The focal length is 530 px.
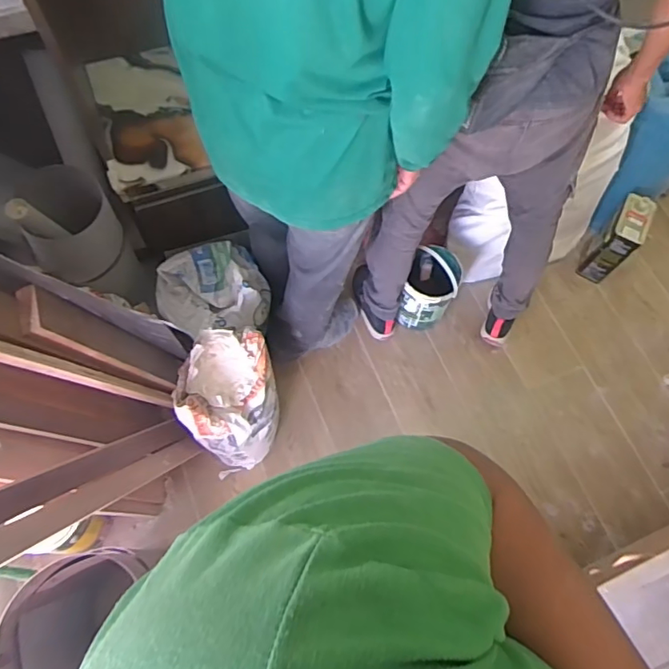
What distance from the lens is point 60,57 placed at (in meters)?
1.048

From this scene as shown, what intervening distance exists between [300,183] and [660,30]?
0.604 meters

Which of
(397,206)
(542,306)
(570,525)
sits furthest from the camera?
(542,306)

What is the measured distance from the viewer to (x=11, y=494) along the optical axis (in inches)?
31.19

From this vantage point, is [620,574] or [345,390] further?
[345,390]

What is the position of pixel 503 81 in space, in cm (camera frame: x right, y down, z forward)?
(25.5, -38.1, 79.5)

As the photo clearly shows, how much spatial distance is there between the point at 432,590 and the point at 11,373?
88.1cm

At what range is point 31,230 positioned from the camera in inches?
45.22

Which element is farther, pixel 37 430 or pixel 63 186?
pixel 63 186

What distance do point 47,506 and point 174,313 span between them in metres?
0.554

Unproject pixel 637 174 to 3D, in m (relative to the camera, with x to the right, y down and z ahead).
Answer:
(0.882, -0.465, 1.539)

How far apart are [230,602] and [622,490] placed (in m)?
1.544

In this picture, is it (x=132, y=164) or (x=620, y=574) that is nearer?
(x=620, y=574)

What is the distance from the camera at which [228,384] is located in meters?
1.177

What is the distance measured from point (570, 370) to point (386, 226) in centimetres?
75.8

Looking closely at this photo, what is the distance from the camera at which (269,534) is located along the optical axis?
199 millimetres

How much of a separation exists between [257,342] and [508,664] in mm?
985

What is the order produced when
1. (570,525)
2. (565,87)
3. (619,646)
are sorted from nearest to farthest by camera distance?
(619,646) → (565,87) → (570,525)

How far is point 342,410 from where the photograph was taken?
4.917 feet

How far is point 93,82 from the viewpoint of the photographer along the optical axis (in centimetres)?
131.7

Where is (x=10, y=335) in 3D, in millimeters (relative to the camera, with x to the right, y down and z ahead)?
(-504, 2, 821)

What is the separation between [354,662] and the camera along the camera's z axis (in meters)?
0.161

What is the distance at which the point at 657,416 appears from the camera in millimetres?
1552
